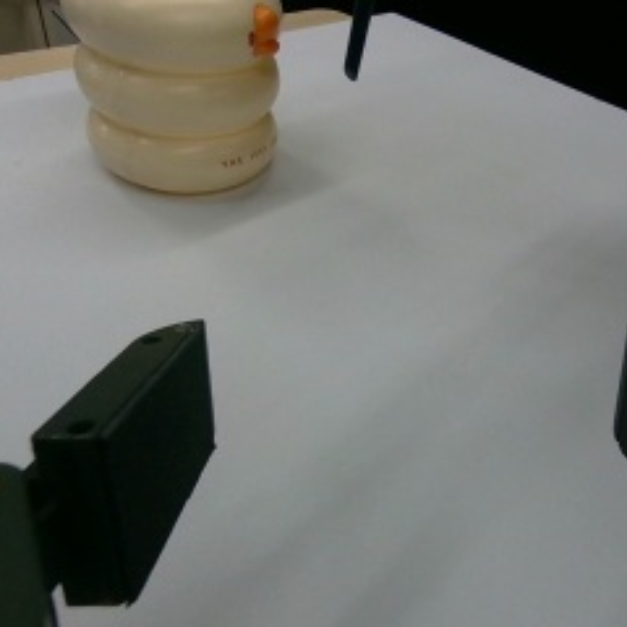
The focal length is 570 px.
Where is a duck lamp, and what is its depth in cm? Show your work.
Position in the image: (184, 108)
Edge pixels: (87, 97), (275, 97)
Apparent size = 275 − 87 = 188 px
Real size ≈ 9.2 cm
Depth = focal length × real size / apparent size = 570 × 9.2 / 188 = 27.9 cm
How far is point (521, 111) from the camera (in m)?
0.468
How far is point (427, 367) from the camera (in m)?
0.243
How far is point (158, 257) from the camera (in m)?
0.268
